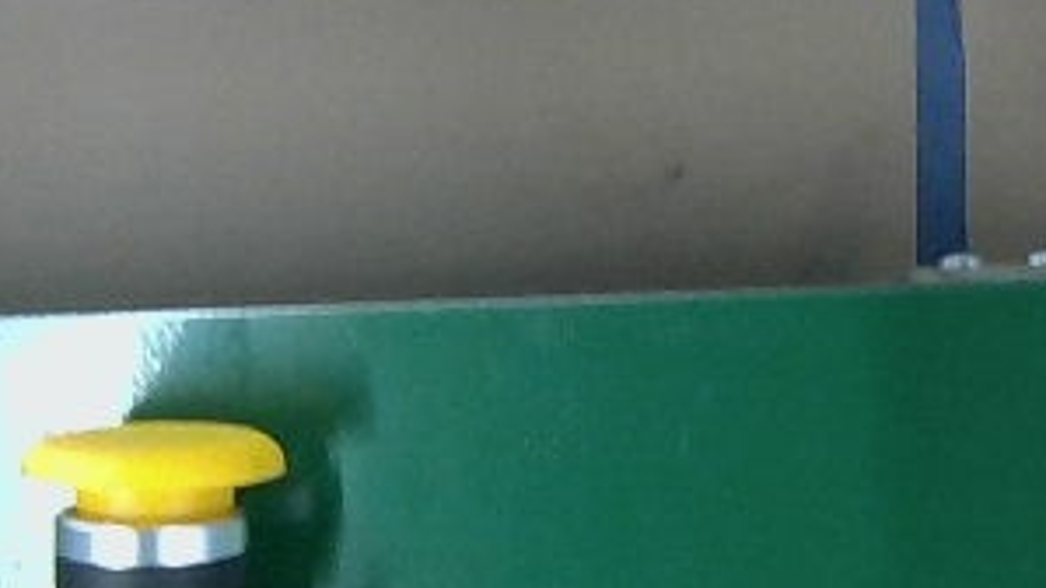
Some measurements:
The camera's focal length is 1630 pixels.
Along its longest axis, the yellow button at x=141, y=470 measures 3.9 cm.
